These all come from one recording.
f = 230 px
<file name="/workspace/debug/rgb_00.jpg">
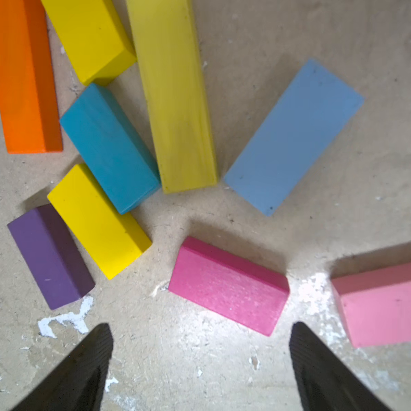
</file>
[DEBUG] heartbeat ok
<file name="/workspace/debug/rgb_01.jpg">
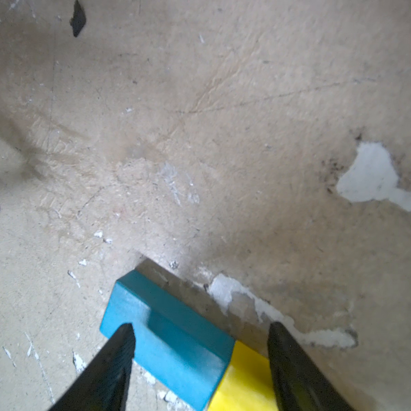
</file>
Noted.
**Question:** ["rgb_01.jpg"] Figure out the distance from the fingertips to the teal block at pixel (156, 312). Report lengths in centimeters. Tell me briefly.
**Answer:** Estimated at 2.1 cm.

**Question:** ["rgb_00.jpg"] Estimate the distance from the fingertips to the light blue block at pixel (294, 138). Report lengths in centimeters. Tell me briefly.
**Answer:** Around 8.9 cm to the light blue block at pixel (294, 138).

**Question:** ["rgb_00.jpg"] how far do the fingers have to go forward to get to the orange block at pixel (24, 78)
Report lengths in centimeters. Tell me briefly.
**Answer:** 7.9 cm.

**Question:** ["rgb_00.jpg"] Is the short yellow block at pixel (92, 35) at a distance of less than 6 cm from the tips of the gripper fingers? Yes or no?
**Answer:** No.

